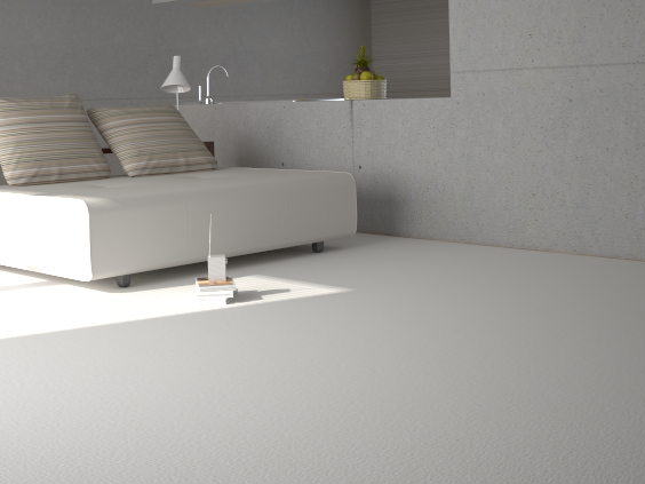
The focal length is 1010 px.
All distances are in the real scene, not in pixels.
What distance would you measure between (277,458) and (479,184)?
4257 mm

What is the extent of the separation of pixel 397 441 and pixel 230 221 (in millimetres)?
3192

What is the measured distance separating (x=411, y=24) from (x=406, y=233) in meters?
5.56

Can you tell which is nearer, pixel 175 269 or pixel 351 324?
pixel 351 324

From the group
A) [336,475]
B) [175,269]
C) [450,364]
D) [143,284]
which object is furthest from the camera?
[175,269]

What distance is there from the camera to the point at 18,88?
9343mm

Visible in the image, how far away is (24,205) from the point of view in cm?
583

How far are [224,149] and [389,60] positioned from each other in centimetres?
448

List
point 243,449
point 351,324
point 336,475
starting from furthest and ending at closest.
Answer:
1. point 351,324
2. point 243,449
3. point 336,475

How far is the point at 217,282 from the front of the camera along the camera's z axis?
527cm

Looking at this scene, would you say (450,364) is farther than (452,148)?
No

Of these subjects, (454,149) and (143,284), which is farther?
(454,149)

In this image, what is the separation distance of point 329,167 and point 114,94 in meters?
3.22

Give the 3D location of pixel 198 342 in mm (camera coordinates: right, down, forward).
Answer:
(-533, 428, 4385)

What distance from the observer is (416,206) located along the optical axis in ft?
24.1

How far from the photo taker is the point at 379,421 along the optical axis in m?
3.29

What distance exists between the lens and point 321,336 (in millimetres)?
4434

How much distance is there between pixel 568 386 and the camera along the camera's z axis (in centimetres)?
363

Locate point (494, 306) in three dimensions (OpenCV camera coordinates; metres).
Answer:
(0.83, 0.31, 4.98)

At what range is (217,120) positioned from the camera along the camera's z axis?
8.80 metres

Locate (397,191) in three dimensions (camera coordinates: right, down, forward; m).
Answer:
(0.55, -0.37, 7.46)

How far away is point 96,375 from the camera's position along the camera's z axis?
390 centimetres

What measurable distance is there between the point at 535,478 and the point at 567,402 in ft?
2.33
